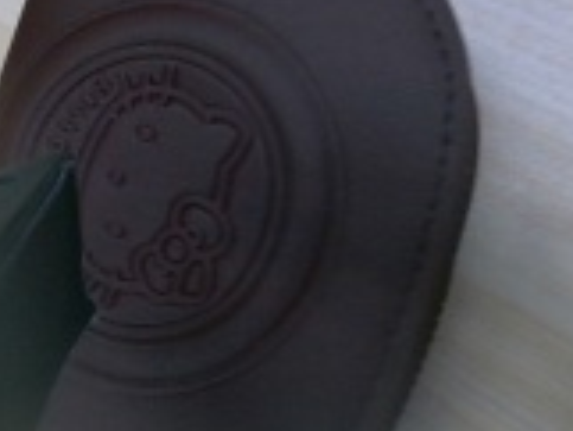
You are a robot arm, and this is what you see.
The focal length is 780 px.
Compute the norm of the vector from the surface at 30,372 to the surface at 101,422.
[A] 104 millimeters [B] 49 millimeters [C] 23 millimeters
B
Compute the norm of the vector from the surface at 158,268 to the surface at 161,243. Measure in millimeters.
4 millimeters
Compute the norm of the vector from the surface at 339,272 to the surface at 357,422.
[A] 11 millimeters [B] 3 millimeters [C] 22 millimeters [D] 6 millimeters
C
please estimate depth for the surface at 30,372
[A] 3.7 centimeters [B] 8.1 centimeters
B
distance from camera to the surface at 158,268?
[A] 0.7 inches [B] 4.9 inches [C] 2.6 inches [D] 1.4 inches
B
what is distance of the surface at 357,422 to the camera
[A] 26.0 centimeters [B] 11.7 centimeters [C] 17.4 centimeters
B
